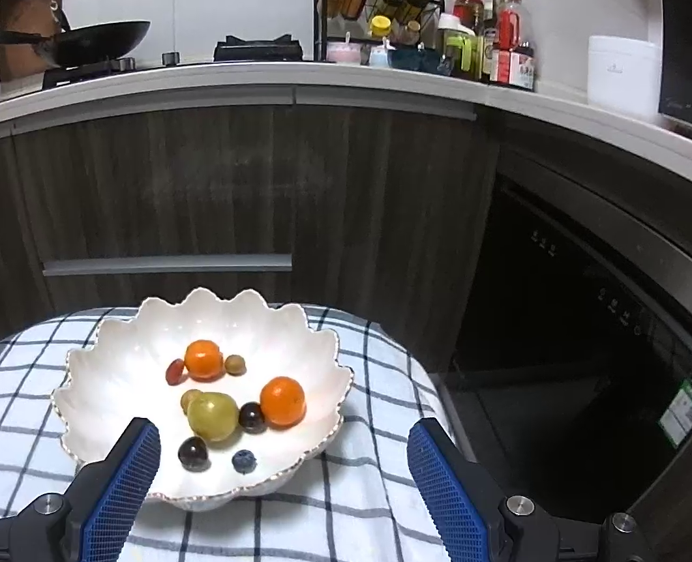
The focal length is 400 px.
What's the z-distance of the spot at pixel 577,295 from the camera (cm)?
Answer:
Roughly 52.6 cm.
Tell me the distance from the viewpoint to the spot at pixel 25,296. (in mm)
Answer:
Depth: 753 mm.
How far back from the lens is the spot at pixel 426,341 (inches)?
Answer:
Roughly 39.1 in from the viewpoint.
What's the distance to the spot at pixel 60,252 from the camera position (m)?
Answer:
Its depth is about 0.725 m.
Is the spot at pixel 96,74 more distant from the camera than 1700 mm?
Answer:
No.
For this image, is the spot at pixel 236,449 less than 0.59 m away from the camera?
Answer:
Yes.
